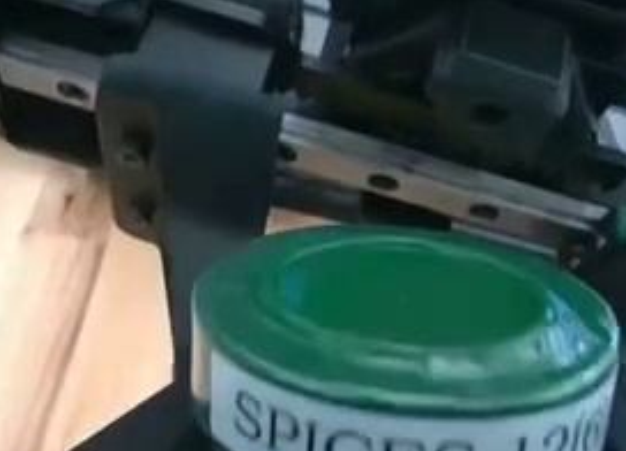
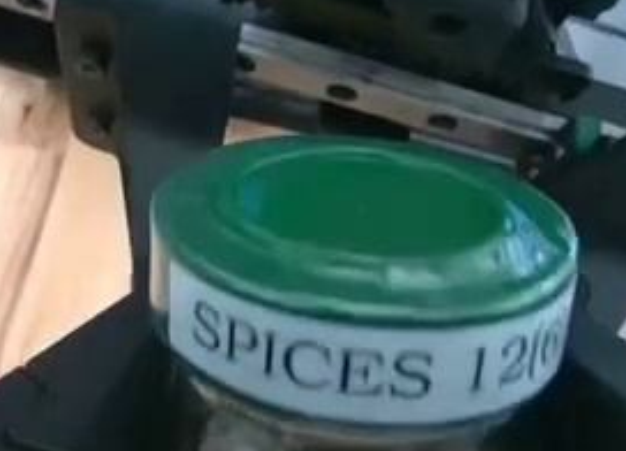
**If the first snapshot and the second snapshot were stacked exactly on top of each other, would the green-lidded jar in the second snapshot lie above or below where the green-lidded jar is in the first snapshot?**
Above

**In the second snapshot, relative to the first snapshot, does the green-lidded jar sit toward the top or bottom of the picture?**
Top

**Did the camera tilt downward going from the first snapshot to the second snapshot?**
Yes

